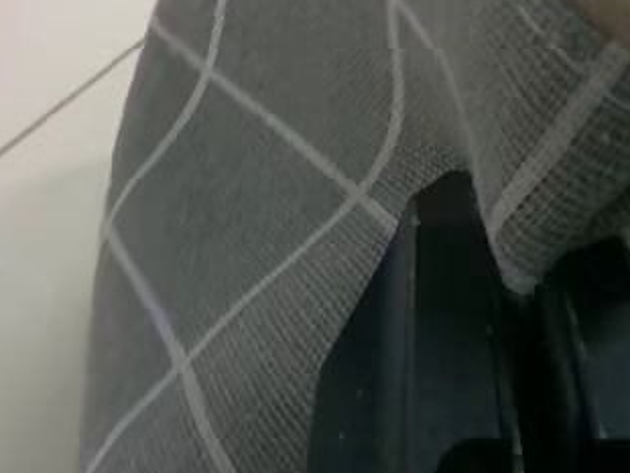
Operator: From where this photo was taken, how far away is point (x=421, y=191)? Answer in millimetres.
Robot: 78 mm
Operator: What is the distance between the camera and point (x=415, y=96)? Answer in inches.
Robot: 3.9 in
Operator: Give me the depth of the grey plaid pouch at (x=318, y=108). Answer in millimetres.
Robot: 117 mm
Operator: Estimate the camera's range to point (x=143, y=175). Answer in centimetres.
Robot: 15.6 cm
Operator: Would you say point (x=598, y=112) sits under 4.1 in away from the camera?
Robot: yep
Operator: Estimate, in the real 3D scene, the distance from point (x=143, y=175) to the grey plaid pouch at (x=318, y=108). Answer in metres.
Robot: 0.051 m
